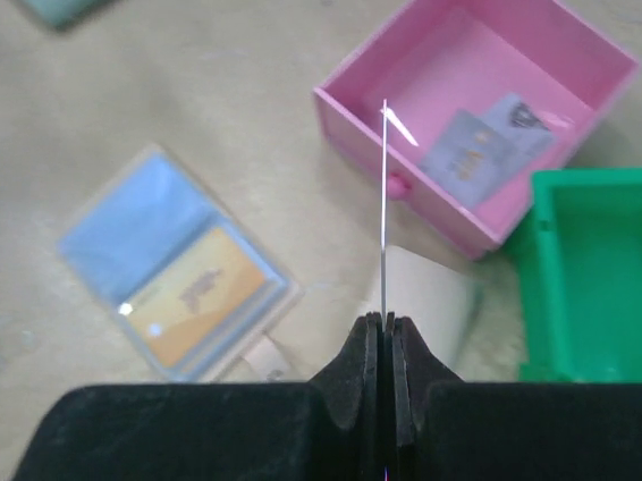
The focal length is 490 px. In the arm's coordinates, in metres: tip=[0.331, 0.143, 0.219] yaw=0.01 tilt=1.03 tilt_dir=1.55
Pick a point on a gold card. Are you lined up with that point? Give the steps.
Gold card: pixel (188, 298)
Going straight down, the gripper lands at: (368, 351)
Error right in the picture: about -0.122 m
Error up in the picture: about 0.034 m
Picture right, in the arm's axes = (cos(yaw), sin(yaw)) = (cos(0.01), sin(0.01)) = (1.000, 0.010)
Picture up, in the arm's axes = (-sin(yaw), cos(yaw)) = (-0.010, 1.000)
Move = error right * picture right + error up * picture up = -0.122 * (1.000, 0.010) + 0.034 * (-0.010, 1.000) = (-0.122, 0.033) m
New position = tip + move = (0.331, 0.143) + (-0.122, 0.033) = (0.209, 0.176) m
Distance to move = sqrt((-0.122)^2 + 0.033^2) = 0.126 m
Lined up (within 0.02 m)? 0.126 >= 0.02, so no
